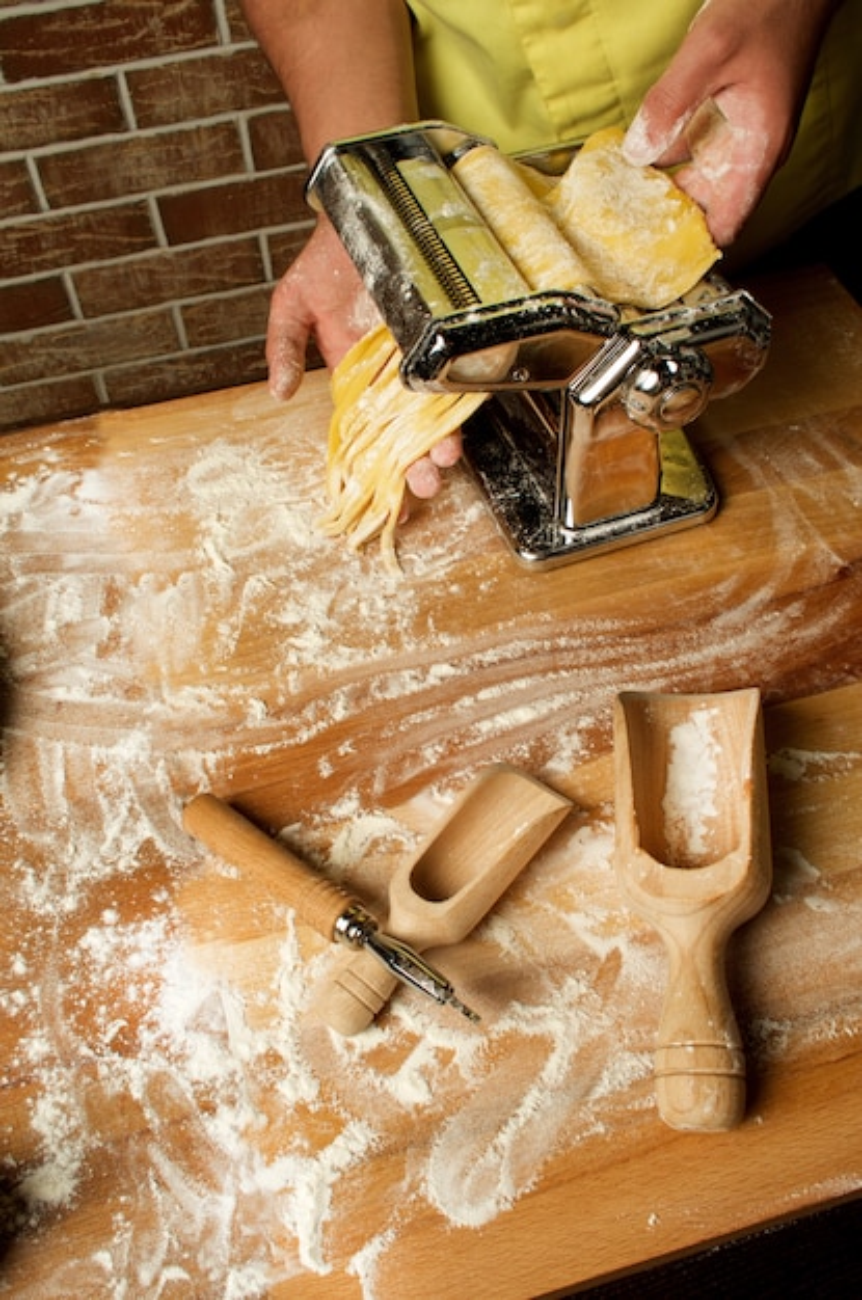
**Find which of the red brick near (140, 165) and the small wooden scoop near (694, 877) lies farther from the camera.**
the red brick

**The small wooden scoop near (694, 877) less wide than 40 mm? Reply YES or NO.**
NO

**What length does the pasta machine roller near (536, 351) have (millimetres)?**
246 mm

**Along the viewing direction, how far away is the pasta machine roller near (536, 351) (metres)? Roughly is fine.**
0.80 m

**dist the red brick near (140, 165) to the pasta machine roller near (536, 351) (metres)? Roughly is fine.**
0.75 m

